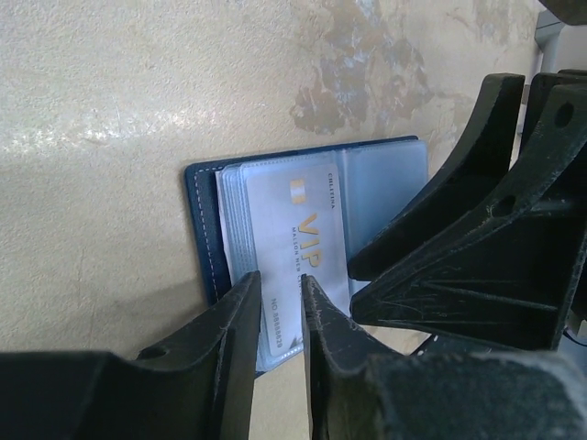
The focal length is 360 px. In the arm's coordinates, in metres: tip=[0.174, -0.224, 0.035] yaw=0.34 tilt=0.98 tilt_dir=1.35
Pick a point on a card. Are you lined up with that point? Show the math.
Card: at (294, 203)
Spot straight below the gripper: (261, 276)
Gap right in the image ~ 0.018 m
Gap up in the image ~ 0.032 m
Image right, in the arm's axes = (cos(yaw), sin(yaw)) = (cos(0.34), sin(0.34)) = (0.943, 0.333)
Image up, in the arm's axes = (-sin(yaw), cos(yaw)) = (-0.333, 0.943)
Move = gap right * image right + gap up * image up = 0.018 * (0.943, 0.333) + 0.032 * (-0.333, 0.943) = (0.006, 0.036) m
New position = tip + move = (0.174, -0.224) + (0.006, 0.036) = (0.180, -0.188) m
Distance to move = sqrt(0.006**2 + 0.036**2) = 0.036 m
Lined up (within 0.02 m)? 0.036 >= 0.02, so no
